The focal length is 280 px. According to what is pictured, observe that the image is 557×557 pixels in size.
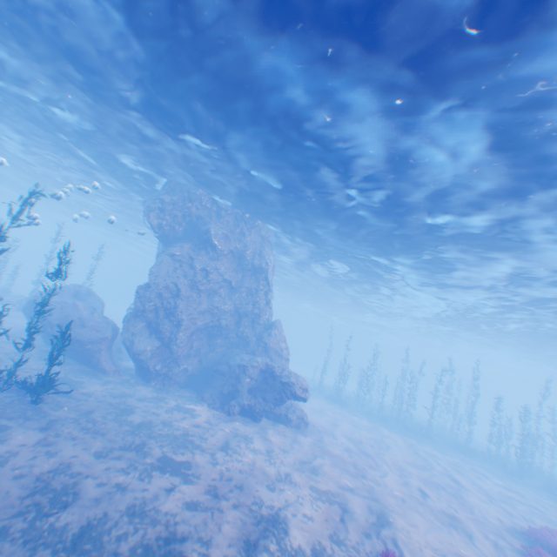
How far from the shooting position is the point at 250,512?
300 inches

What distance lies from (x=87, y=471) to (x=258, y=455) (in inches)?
241

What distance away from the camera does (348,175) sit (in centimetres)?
1300

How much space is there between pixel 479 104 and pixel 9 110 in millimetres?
24978

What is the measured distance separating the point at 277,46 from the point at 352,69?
2322mm

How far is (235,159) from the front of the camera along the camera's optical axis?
578 inches

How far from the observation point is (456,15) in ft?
20.7

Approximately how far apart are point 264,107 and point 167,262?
432 inches

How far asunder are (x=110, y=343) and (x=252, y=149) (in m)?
13.4

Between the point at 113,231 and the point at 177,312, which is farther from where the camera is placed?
the point at 113,231

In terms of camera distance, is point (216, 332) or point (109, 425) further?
point (216, 332)

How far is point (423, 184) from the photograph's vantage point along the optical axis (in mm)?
11984

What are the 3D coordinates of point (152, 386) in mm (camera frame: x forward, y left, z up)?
(15438, 6971, -6006)

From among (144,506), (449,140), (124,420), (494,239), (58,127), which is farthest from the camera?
(58,127)

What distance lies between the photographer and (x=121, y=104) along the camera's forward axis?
13.2 meters

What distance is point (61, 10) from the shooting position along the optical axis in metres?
9.36

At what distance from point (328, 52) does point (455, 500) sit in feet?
62.6

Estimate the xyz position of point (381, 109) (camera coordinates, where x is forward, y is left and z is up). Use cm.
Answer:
(918, -340, 558)

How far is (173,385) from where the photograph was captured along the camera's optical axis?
16.8 meters

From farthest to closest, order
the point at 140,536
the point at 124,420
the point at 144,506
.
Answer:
the point at 124,420 → the point at 144,506 → the point at 140,536

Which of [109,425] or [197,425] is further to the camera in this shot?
[197,425]

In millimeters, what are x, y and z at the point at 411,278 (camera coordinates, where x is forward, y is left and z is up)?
(23438, -11169, 37)

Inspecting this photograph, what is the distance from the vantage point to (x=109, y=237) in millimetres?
53188
